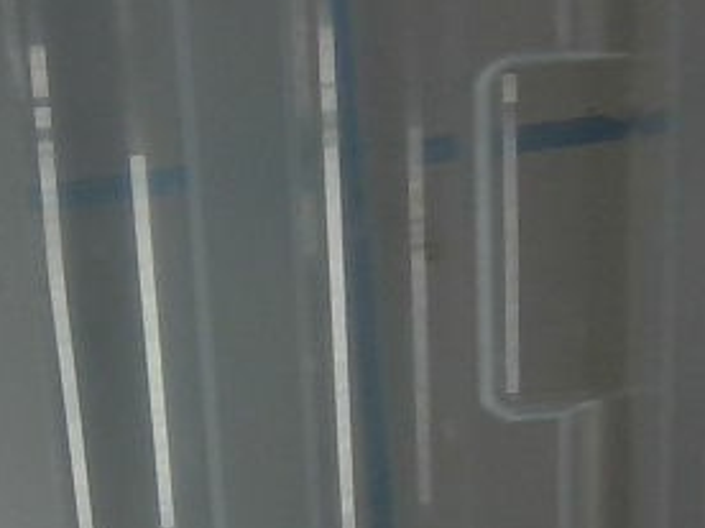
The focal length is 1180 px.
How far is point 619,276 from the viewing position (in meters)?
0.476

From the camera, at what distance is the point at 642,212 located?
1.548 ft

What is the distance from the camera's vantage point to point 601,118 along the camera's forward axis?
462 millimetres

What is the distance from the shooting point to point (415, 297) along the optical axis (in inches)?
18.55

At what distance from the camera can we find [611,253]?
0.474 meters

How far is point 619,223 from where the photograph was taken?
472mm

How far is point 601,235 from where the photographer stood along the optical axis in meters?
0.472

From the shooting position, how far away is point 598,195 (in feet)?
1.538
